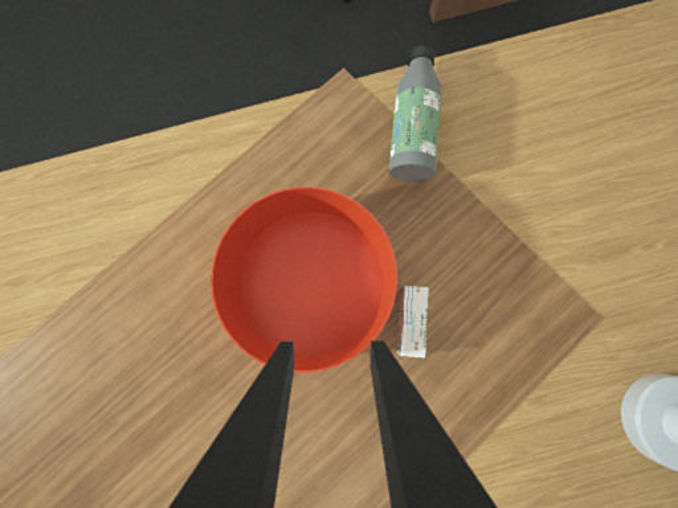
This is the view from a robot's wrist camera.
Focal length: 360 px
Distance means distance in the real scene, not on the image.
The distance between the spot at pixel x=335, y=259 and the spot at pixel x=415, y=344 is 0.125 meters.
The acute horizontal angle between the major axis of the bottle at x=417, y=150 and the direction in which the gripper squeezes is 83°.
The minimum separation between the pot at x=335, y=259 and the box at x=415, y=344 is 0.015 meters.
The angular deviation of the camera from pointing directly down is 10°.
